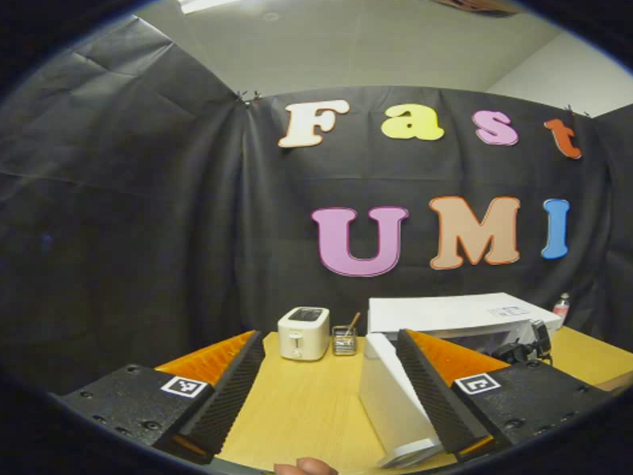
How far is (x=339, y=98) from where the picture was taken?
2.887ft

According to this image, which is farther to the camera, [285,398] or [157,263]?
[157,263]

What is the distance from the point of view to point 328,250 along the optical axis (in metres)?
0.86

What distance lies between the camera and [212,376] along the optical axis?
8.9 cm

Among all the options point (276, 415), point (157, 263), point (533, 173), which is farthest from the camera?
point (533, 173)

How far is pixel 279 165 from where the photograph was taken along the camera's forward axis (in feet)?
2.99

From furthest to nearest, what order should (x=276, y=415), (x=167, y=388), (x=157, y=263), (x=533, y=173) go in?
1. (x=533, y=173)
2. (x=157, y=263)
3. (x=276, y=415)
4. (x=167, y=388)

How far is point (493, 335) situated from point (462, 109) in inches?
36.72

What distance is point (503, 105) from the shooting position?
2.478ft

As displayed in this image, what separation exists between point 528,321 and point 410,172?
0.66 metres

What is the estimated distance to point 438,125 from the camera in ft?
2.65

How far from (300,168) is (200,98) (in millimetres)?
486

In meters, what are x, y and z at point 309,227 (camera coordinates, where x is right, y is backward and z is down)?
(-0.025, -0.882, -0.041)

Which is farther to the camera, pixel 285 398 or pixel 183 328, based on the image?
pixel 183 328

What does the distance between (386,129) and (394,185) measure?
25.1 cm

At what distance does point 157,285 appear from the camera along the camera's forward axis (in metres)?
0.59

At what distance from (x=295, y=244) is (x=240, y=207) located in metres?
0.27

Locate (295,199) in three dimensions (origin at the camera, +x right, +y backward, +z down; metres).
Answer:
(-0.075, -0.893, -0.154)

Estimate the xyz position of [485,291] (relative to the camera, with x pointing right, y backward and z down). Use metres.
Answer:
(0.599, -0.750, 0.224)

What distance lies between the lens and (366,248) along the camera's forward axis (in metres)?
0.84

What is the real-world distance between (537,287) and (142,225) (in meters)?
1.35

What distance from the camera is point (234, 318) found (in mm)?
885

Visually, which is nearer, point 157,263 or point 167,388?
point 167,388
